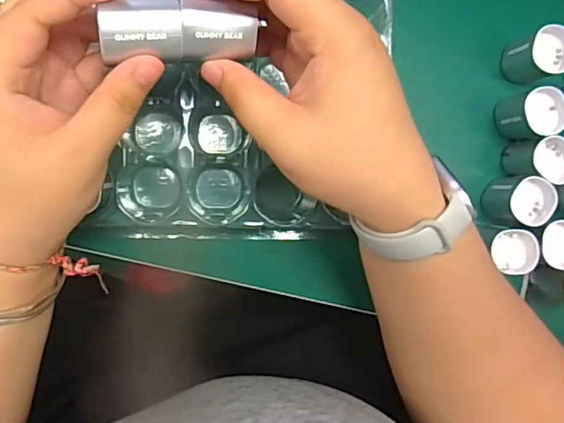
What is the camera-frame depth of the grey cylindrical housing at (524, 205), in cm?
32.6
